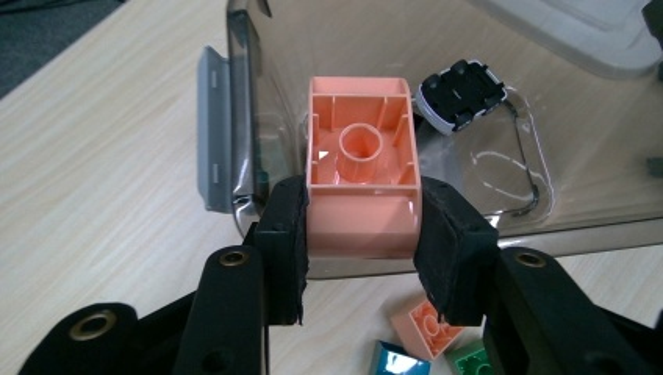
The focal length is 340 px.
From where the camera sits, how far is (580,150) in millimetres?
278

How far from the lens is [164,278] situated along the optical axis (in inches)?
10.17

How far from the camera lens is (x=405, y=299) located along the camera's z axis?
0.251 m

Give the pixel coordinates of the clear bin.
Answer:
(548,157)

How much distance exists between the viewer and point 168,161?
0.282 meters

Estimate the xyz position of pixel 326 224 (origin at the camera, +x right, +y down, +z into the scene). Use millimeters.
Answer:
(-1, 10, 95)

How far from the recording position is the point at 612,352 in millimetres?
48

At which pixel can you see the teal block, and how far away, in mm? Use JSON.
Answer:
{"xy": [396, 360], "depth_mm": 212}

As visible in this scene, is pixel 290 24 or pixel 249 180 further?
pixel 290 24

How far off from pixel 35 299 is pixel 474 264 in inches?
12.68

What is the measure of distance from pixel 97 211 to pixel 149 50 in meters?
0.152

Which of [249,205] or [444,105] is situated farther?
[444,105]

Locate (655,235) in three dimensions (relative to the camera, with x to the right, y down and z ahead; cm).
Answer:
(12.7, 1.9, 13.2)

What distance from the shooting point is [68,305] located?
255 mm

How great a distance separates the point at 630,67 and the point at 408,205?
1.036 feet

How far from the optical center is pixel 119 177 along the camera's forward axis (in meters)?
0.280

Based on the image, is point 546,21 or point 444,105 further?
point 546,21

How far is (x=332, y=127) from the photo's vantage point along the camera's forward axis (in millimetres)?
119

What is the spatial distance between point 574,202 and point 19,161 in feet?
1.505
